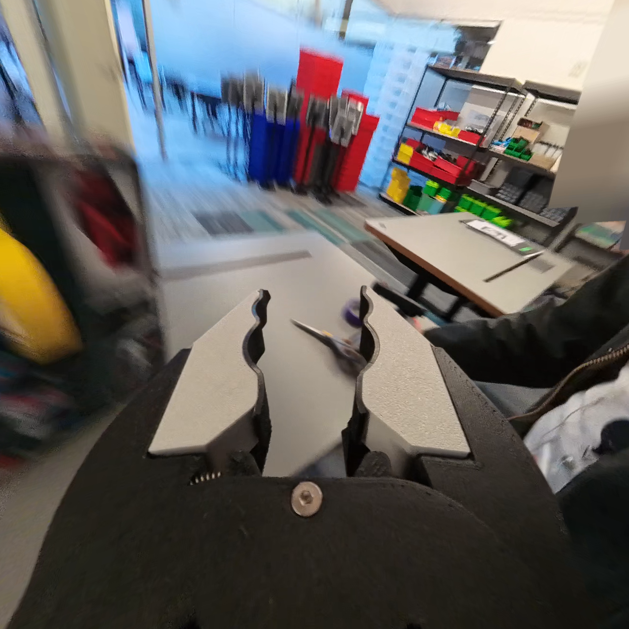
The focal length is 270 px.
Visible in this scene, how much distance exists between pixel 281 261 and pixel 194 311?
36.1 cm

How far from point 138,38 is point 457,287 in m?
4.503

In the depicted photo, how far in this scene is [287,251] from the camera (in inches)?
38.20

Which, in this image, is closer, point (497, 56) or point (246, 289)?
point (246, 289)

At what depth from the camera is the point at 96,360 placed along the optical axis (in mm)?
350

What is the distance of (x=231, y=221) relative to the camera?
272.3 centimetres

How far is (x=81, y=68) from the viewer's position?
2510 millimetres

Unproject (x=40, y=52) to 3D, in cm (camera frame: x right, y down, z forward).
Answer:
(-252.6, -241.1, 244.2)

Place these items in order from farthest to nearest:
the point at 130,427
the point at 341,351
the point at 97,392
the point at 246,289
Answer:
the point at 246,289
the point at 341,351
the point at 97,392
the point at 130,427

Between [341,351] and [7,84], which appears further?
[7,84]

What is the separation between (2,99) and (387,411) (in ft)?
16.569

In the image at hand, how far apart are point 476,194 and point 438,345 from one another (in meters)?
4.056

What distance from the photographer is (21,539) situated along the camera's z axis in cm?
30.5

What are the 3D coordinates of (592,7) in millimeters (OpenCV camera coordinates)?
(3038, -3357, 2898)

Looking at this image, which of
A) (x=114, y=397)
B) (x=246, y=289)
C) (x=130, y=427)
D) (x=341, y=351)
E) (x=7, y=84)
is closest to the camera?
(x=130, y=427)

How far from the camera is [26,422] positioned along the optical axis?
1.053ft

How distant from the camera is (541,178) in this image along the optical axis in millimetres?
3162

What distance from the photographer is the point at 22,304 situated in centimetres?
17.7

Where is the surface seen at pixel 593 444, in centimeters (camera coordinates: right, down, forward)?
(25.1, 11.7, 23.9)

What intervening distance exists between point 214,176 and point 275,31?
2091 mm

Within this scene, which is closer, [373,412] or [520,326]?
[373,412]

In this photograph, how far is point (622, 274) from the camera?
1.155ft

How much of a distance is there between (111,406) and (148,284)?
0.731 feet
